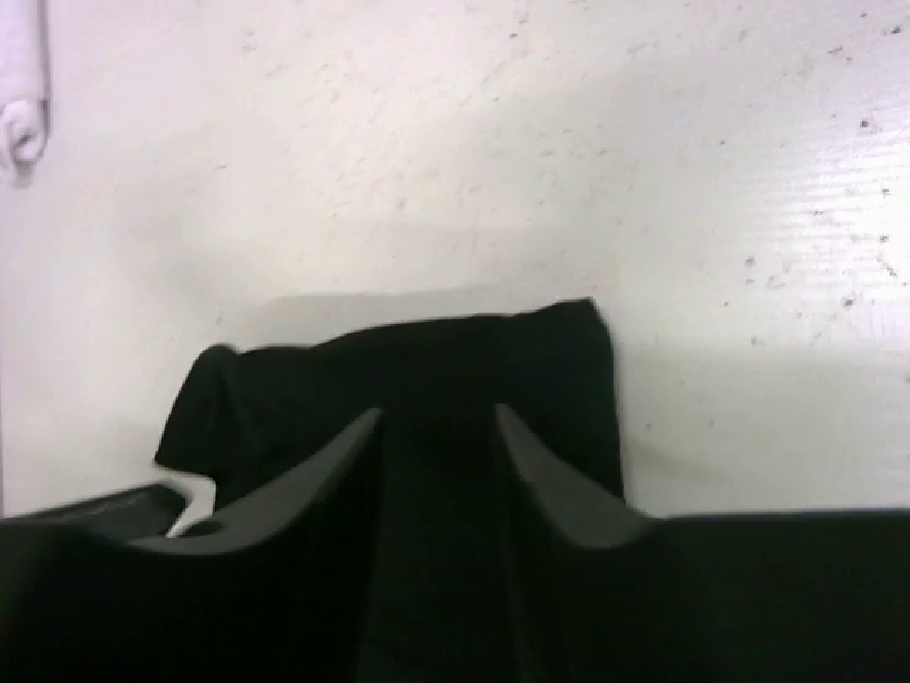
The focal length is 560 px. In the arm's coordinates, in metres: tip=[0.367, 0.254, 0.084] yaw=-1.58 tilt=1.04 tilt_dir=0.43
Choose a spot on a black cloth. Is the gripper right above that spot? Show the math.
Black cloth: pixel (253, 411)
Spot straight below the gripper: (537, 404)
Error right in the image ≈ -0.133 m
Error up in the image ≈ -0.006 m
Image right, in the arm's axes = (cos(yaw), sin(yaw)) = (cos(-1.58), sin(-1.58)) = (-0.009, -1.000)
Image up, in the arm's axes = (-sin(yaw), cos(yaw)) = (1.000, -0.009)
Move = error right × image right + error up × image up = -0.133 × (-0.009, -1.000) + (-0.006) × (1.000, -0.009) = (-0.005, 0.133) m
Target = tip + move = (0.367, 0.254) + (-0.005, 0.133) = (0.362, 0.387) m
Length of the move = √((-0.005)² + 0.133²) = 0.133 m
Lined up (within 0.02 m)? 0.133 ≥ 0.02, so no
